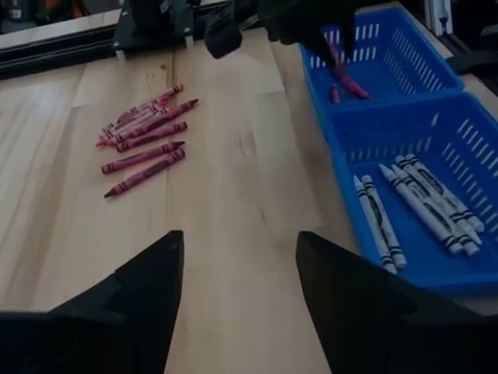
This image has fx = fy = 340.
On which side, left or right, of the fingers is the magenta crayon at x=174, y=156? Answer in a sentence.
Compared with the jaws, the magenta crayon at x=174, y=156 is off to the left.

tool tip to the blue basket at x=442, y=128, distance please
[centimeters] Answer in a sentence.
The gap between the jaw tips and the blue basket at x=442, y=128 is about 25.4 centimetres.

What is the remaining forward travel for the fingers to reach the magenta crayon at x=174, y=156? [centimeters] Answer in a sentence.
In the gripper's forward direction, the gap from the tips to the magenta crayon at x=174, y=156 measures 24.0 centimetres.

